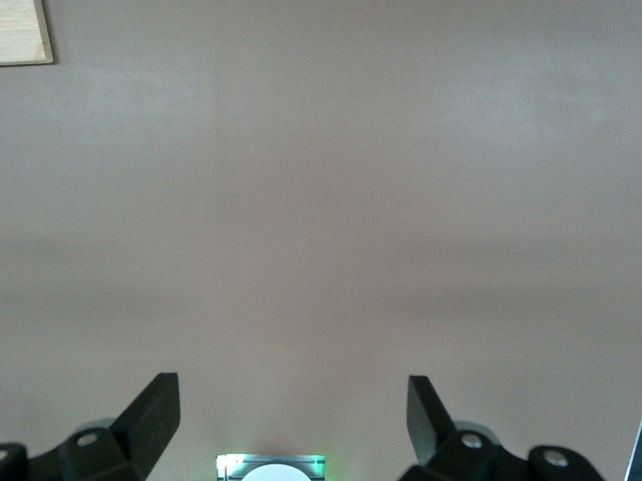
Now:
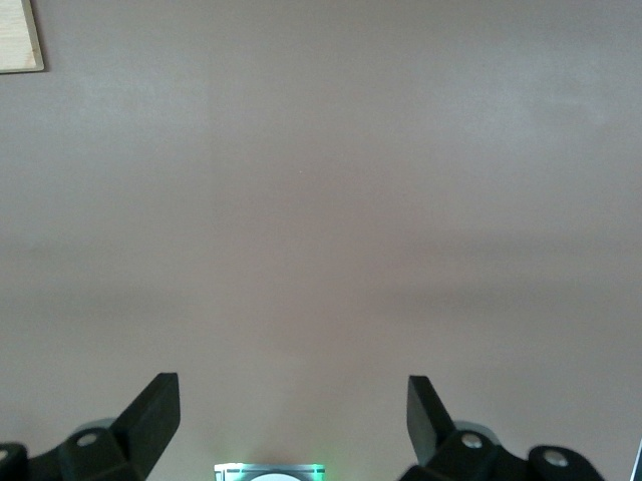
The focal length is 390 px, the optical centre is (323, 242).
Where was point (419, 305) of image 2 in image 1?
[420, 298]
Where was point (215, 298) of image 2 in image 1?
[218, 289]
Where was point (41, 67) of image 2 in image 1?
[50, 60]
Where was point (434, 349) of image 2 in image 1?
[435, 342]
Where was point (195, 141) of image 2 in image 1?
[200, 134]
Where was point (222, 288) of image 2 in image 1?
[225, 279]
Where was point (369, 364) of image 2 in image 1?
[370, 356]
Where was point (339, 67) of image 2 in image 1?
[343, 62]
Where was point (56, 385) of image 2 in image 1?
[61, 375]
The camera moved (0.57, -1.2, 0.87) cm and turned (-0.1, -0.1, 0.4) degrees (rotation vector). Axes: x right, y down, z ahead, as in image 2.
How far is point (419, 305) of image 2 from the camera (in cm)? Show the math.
Match in image 1: (420, 298)
Lens distortion: small
Without the rotation = (420, 298) rotated by (0.1, 0.1, -0.4) degrees = (421, 297)
Shift in y = 297 − 305 = -8 px, too small to triangulate
Depth ≈ 62.5 cm
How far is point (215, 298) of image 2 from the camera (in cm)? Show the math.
Match in image 1: (218, 289)
Lens distortion: small
Without the rotation = (218, 289) rotated by (0.1, 0.1, -0.4) degrees = (219, 289)
Shift in y = 289 − 298 = -9 px, too small to triangulate
Depth ≈ 61.3 cm
